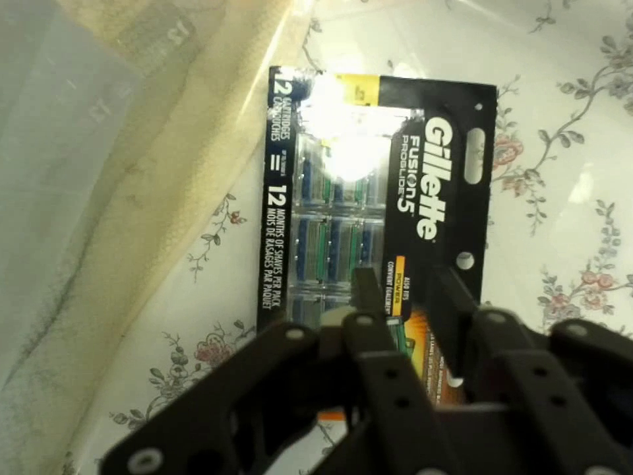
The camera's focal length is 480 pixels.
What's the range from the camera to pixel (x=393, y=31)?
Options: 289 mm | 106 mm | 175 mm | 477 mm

289 mm

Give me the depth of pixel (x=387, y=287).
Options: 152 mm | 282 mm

282 mm

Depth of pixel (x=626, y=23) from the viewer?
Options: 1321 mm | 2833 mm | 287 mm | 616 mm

287 mm

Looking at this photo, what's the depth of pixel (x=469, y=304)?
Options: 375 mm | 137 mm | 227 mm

137 mm

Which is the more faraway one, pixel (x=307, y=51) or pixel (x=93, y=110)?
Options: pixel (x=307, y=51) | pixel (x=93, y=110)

pixel (x=307, y=51)

